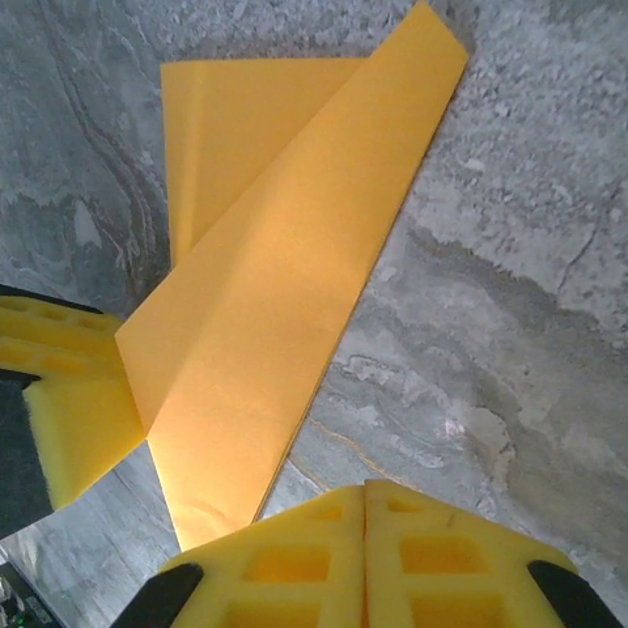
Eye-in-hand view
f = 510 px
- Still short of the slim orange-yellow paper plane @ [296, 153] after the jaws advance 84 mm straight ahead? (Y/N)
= N
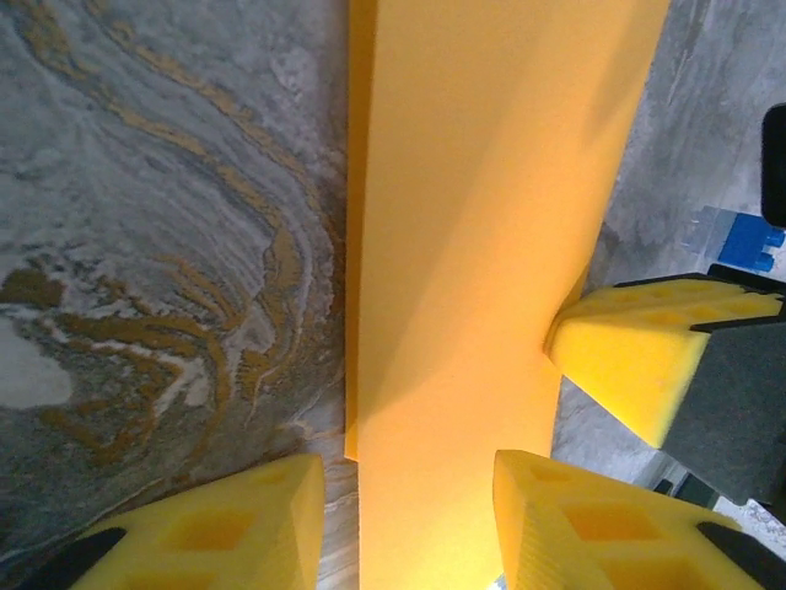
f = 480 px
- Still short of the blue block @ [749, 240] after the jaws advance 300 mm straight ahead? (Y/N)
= N
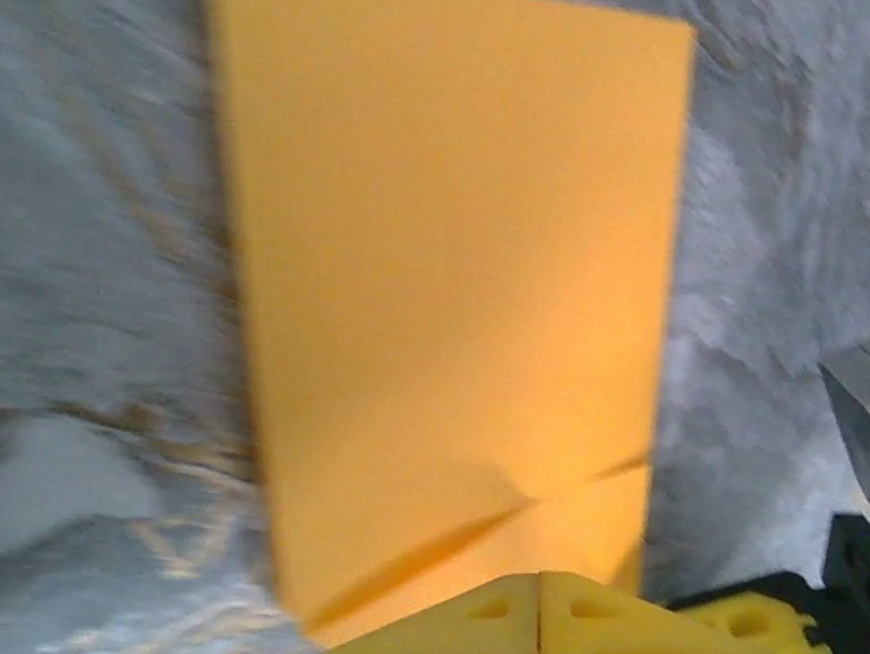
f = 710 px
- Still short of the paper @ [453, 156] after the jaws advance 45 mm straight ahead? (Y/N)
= Y
